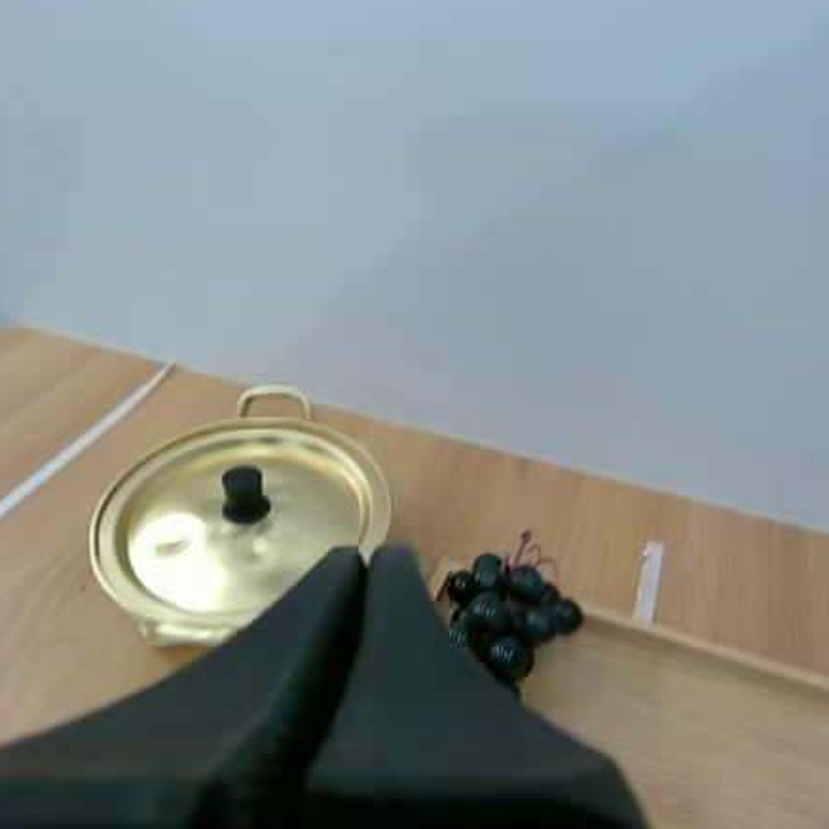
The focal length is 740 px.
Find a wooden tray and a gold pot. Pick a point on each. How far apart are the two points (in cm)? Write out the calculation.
Wooden tray: at (725, 738), depth ≈ 42.5 cm
Gold pot: at (232, 507), depth ≈ 46.9 cm
Offset in the image plane ≈ 32.4 cm
Depth offset = 46.9 − 42.5 = 4.4 cm
Total distance = √(offset in the image plane² + depth offset²) = √(32.4² + 4.4²) = 32.7 cm
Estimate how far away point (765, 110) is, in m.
0.407
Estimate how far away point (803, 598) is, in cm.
54.0
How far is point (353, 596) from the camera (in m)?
0.099
